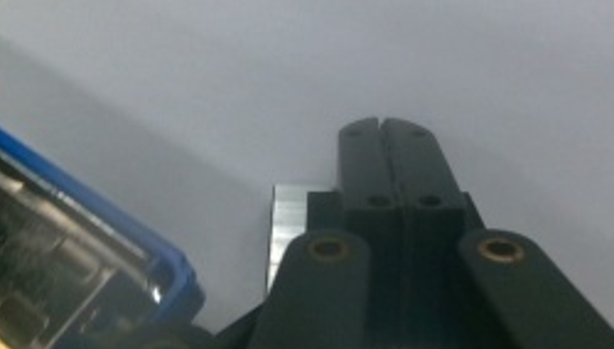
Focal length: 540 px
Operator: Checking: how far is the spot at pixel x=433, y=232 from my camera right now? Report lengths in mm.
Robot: Its depth is about 73 mm.
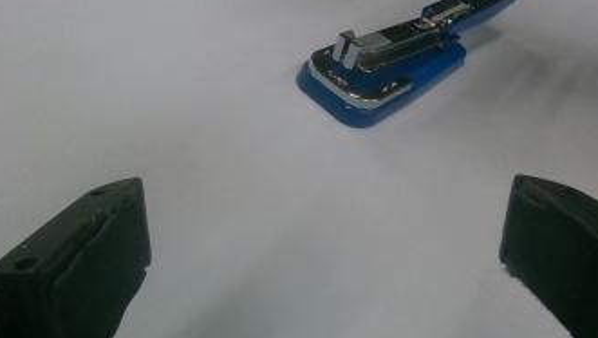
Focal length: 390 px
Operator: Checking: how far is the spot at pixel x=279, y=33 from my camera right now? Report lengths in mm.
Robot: Its depth is about 278 mm.
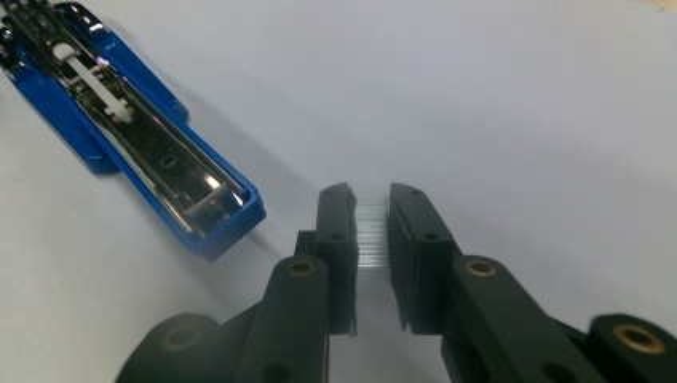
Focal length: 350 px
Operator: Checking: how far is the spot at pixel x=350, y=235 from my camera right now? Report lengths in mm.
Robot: Its depth is about 75 mm.
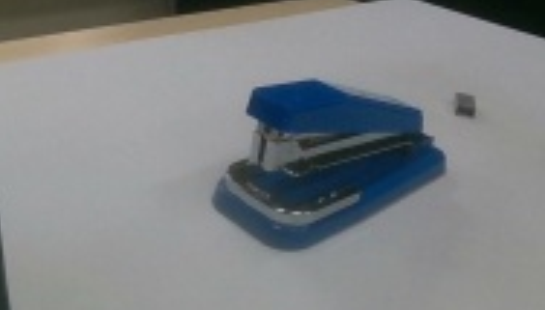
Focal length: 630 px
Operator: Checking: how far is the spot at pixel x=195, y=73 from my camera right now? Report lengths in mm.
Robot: Its depth is about 452 mm.
